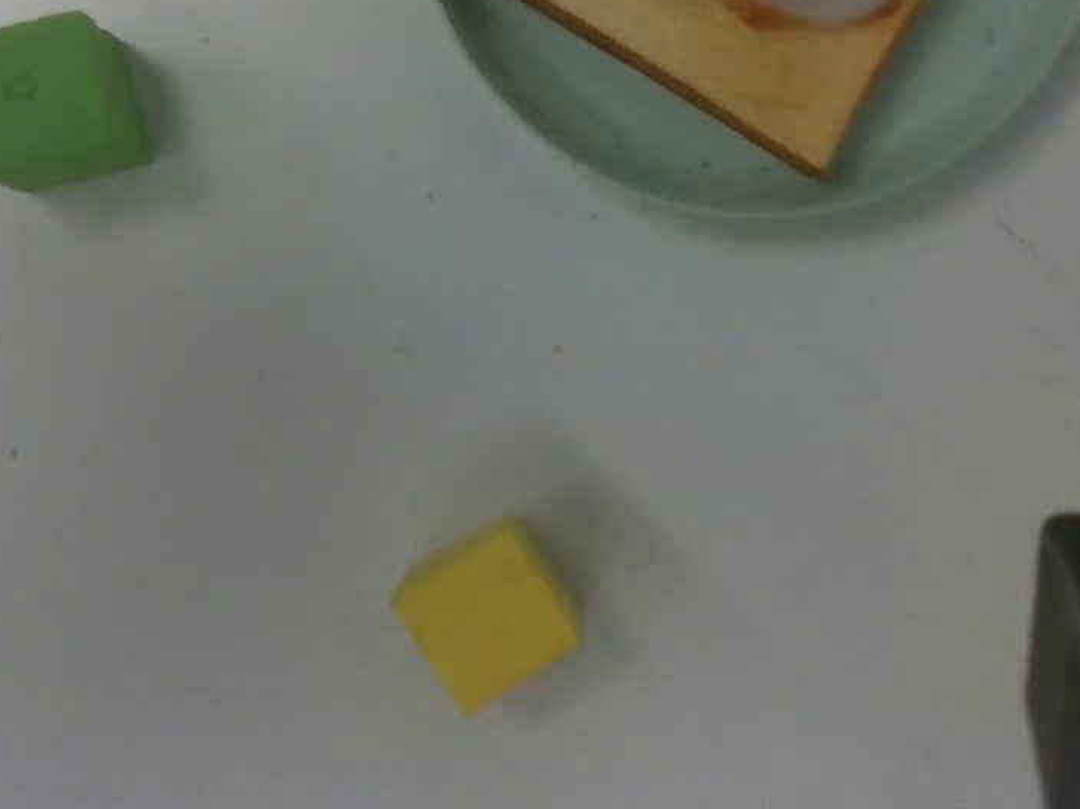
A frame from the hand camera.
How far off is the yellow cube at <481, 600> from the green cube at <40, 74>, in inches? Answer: 6.9 inches
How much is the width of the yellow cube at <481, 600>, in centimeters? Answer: 3.8 centimeters
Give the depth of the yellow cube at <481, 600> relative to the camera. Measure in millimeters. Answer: 359 millimeters
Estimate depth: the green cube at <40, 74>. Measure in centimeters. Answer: 35.2 centimeters
